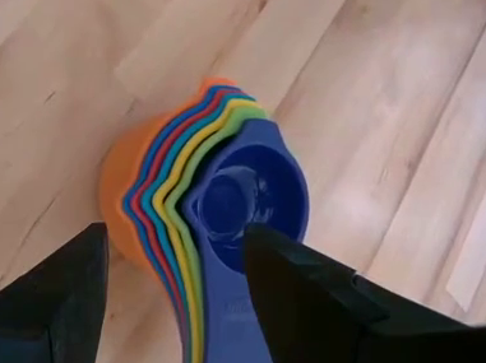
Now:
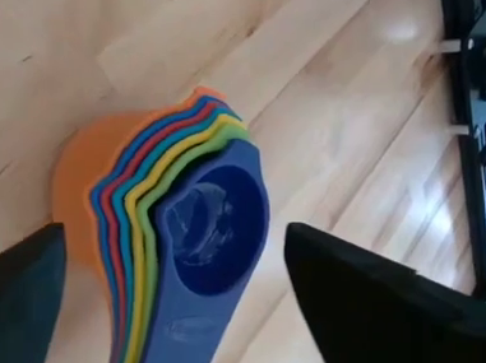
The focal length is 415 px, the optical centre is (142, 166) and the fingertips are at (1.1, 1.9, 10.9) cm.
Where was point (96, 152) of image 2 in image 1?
[125, 163]
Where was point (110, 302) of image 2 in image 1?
[168, 298]
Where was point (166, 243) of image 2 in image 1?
[200, 234]
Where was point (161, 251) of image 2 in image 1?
[197, 242]
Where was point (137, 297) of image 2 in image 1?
[187, 289]
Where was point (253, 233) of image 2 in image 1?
[294, 205]
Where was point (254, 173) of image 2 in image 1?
[277, 147]
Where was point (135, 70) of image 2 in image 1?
[153, 77]
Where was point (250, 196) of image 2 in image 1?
[281, 169]
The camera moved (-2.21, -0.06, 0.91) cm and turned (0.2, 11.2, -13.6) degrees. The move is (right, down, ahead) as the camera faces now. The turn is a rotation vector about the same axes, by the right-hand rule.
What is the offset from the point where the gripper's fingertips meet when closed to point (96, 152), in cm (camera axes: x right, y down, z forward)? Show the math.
Match in image 1: (125, 163)
Lens distortion: small
With the camera's turn undone = (125, 163) rotated by (-0.2, -11.2, 13.6) degrees = (44, 151)
Disparity in x = 44 - 96 = -52 px
Pixels from centre = 44 - 142 = -98 px
Depth = (focal length · move right - pixels from centre · move ahead) / disparity = (415 · (-2.21) - (-98) · 0.91) / (-52) = (-917.15 - (-89.18)) / (-52) = -827.97 / (-52) = 15.9 cm
Right of the camera = (x - centre x) · depth / focal length = (96 - 142) · 15.9 / 415 = -1.8 cm
Down from the camera = (y - centre y) · depth / focal length = (152 - 166) · 15.9 / 415 = -0.5 cm
Offset = (right, down, depth) - fingertips = (-1.8, -0.5, 15.9) - (1.1, 1.9, 10.9) = (-2.9, -2.4, 5.0) cm
Between the fingers? no
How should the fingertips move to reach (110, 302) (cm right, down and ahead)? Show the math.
Match in image 1: (168, 298)
Lens distortion: small
With the camera's turn undone = (168, 298) rotated by (-0.2, -11.2, 13.6) degrees = (55, 294)
Disparity in x = 55 - 110 = -55 px
Pixels from centre = 55 - 142 = -87 px
Depth = (focal length · move right - pixels from centre · move ahead) / disparity = (415 · (-2.21) - (-87) · 0.91) / (-55) = (-917.15 - (-79.17)) / (-55) = -837.98 / (-55) = 15.2 cm
Right of the camera = (x - centre x) · depth / focal length = (110 - 142) · 15.2 / 415 = -1.2 cm
Down from the camera = (y - centre y) · depth / focal length = (302 - 166) · 15.2 / 415 = 5.0 cm
Offset = (right, down, depth) - fingertips = (-1.2, 5.0, 15.2) - (1.1, 1.9, 10.9) = (-2.3, 3.1, 4.3) cm
Between the fingers? no
